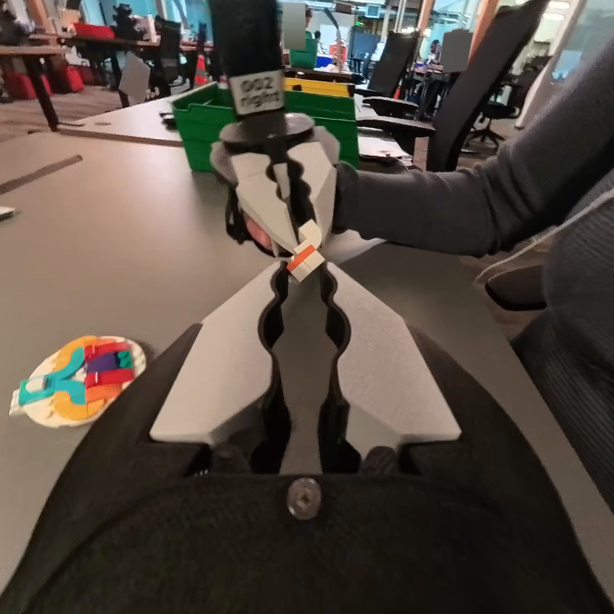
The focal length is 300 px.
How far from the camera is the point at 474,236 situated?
1.112 feet

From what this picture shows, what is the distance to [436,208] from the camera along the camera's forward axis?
329mm

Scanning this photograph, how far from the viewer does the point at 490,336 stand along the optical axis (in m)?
0.26

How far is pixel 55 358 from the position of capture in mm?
193

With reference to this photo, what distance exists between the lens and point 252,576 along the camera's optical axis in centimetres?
4.4

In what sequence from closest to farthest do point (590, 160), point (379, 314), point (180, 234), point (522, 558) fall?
point (522, 558), point (379, 314), point (590, 160), point (180, 234)

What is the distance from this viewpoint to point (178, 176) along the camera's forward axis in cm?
47.7

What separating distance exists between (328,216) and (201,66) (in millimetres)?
3903

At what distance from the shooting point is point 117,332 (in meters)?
0.23

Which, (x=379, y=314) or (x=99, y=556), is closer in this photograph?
(x=99, y=556)

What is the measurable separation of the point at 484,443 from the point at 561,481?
0.17 meters

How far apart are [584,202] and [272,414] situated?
0.28 m

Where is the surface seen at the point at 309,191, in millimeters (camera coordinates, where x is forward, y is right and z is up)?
(172, 2, 69)

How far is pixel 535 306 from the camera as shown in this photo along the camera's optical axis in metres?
0.41

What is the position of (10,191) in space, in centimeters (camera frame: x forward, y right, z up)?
(38.9, -38.9, 15.4)

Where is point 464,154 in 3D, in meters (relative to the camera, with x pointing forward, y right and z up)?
(3.583, 1.958, 1.899)

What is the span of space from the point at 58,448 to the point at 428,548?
19.8 centimetres

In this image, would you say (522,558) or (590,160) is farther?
(590,160)

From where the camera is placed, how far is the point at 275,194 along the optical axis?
0.17 meters

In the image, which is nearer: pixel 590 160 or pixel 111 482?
pixel 111 482

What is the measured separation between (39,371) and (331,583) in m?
0.22

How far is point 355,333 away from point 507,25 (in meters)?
1.27

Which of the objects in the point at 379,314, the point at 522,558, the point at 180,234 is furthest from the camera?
the point at 180,234
